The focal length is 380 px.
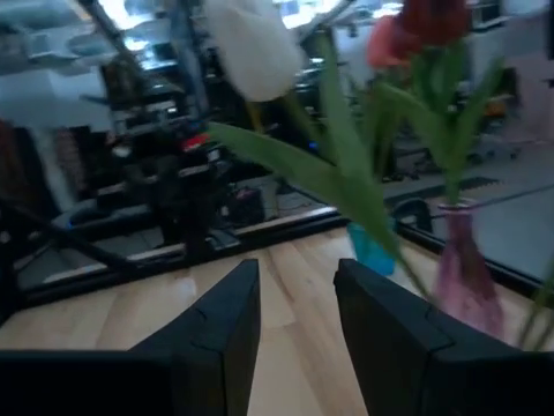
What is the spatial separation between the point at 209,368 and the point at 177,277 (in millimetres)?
669

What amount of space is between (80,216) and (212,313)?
3.734 feet

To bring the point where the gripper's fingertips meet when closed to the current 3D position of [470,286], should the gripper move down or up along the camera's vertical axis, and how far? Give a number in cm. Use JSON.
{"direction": "down", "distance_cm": 5.4}

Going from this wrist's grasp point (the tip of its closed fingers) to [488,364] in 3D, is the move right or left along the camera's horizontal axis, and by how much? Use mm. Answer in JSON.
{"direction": "right", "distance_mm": 18}

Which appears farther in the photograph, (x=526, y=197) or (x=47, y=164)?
(x=47, y=164)

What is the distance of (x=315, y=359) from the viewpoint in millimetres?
396

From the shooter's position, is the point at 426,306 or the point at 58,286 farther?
the point at 58,286

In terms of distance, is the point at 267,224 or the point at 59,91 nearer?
the point at 267,224

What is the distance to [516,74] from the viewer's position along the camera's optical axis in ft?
14.521

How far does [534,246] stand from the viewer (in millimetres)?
2292

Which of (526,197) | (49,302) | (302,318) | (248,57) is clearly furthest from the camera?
(526,197)

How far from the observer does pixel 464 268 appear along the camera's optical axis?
1.175 feet

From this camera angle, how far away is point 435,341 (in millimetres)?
62

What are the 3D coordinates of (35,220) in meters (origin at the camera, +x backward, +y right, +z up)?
(-0.675, -0.447, -0.022)

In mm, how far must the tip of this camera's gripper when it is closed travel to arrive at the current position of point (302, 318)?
388

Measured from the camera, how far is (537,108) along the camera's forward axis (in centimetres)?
429.2

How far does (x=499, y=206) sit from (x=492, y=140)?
2.225 m

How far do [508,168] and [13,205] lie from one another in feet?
14.745

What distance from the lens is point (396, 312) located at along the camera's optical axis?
0.072 metres

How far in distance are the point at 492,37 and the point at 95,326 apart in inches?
215.55

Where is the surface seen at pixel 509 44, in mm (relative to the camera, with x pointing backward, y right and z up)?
(-4447, 2721, 1917)

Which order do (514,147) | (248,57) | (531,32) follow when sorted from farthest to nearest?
(514,147), (531,32), (248,57)

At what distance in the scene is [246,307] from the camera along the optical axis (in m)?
0.076

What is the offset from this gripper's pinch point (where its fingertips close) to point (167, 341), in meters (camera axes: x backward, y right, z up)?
(0.049, -0.025, -0.003)

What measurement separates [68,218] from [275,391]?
37.83 inches

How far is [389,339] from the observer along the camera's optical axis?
71 mm

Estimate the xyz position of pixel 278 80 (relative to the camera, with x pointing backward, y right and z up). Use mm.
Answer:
(-136, 0, 46)
